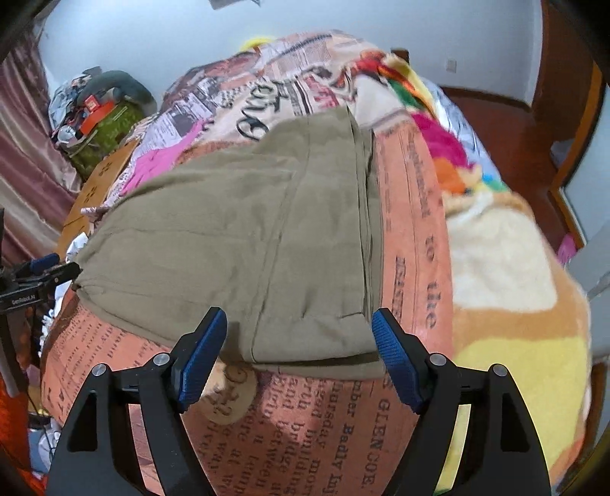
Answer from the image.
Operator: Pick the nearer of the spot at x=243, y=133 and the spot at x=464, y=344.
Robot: The spot at x=464, y=344
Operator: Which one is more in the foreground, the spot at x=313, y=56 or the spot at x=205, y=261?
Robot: The spot at x=205, y=261
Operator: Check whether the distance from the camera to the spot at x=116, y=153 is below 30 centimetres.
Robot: No
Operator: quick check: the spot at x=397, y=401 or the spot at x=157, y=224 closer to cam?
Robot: The spot at x=397, y=401
